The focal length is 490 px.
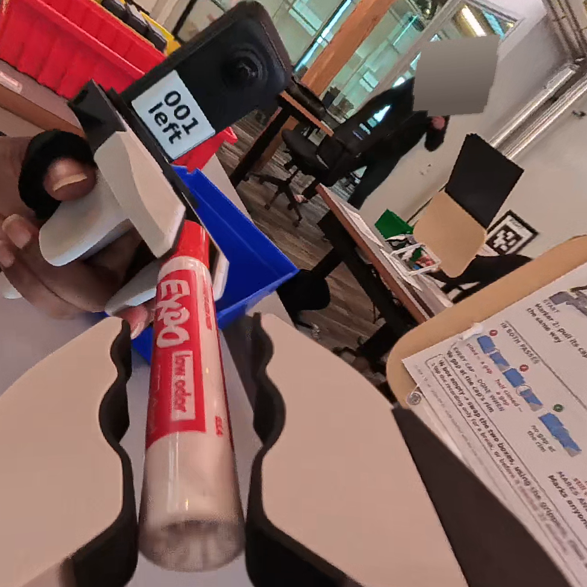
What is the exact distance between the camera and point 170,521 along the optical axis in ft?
0.246

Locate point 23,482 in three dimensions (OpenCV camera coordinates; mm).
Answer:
(-43, 30, 67)

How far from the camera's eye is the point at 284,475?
0.254 ft

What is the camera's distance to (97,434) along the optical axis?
79mm

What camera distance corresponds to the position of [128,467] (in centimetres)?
7.4

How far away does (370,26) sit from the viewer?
15.428 ft

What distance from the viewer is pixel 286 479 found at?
0.077m

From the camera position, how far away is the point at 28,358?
36.3 centimetres

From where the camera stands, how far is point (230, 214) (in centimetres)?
71.3

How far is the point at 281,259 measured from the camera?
705 mm

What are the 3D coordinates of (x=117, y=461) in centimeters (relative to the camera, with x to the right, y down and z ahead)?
(-3.0, 2.8, 7.4)

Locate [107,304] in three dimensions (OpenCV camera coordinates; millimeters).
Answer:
(-87, 5, 212)
